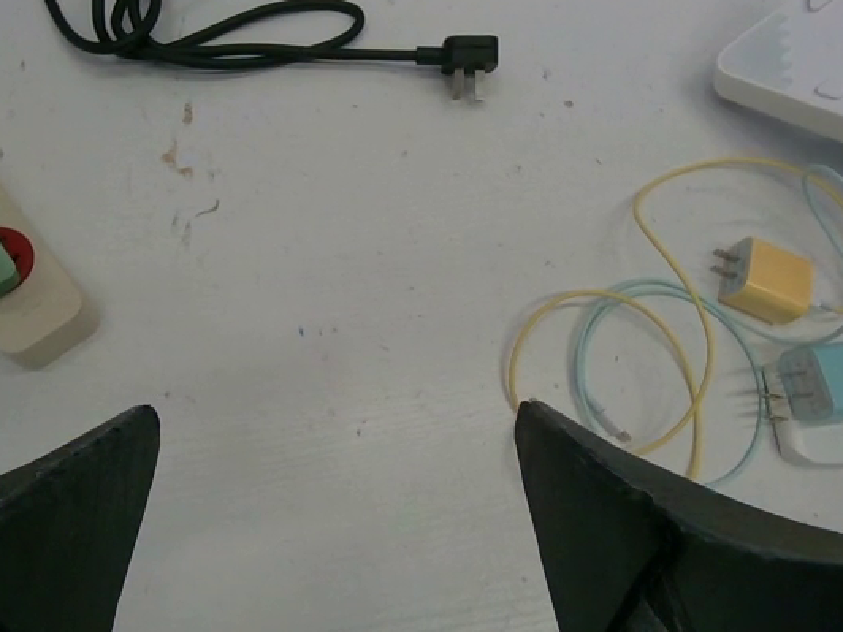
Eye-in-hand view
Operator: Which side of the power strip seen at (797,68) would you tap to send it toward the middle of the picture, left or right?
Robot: right
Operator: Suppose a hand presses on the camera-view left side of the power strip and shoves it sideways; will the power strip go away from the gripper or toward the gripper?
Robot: away from the gripper
